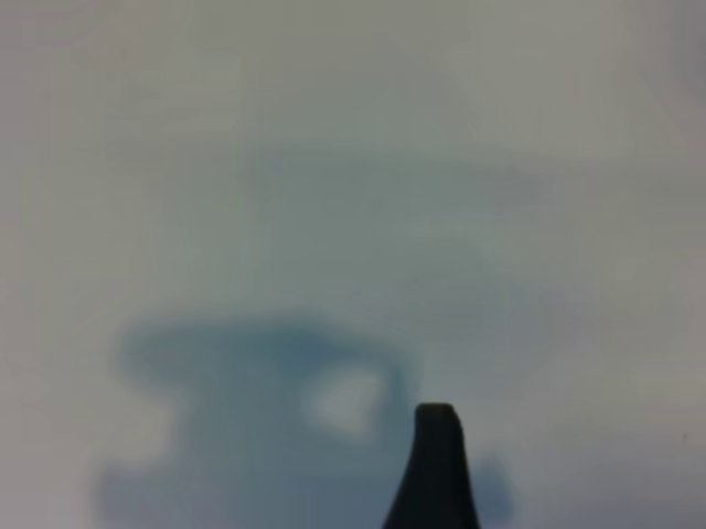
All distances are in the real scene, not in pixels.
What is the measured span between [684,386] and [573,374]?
0.058 m

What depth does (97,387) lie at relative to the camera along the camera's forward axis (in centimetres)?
29.1

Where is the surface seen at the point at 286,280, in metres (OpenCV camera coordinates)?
(-0.041, 0.017, 0.313)

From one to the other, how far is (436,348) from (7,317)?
22.5 centimetres

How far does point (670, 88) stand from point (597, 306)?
0.154 metres

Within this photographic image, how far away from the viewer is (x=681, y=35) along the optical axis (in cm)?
37.2

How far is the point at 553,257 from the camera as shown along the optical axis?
31.7cm

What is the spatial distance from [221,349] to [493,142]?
19.8 cm

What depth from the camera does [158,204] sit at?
0.330 metres

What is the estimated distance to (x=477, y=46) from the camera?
370mm

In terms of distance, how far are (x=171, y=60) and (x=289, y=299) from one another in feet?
0.569

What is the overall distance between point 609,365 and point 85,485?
0.887 feet

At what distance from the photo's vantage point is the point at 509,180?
33.4 centimetres

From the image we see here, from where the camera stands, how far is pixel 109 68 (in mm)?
354

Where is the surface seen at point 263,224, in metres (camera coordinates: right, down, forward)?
(-0.055, -0.015, 0.326)

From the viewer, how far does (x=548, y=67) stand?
1.194 feet

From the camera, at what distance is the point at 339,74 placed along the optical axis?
0.362m

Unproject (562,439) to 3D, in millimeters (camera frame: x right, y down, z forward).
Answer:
(103, 97, 293)
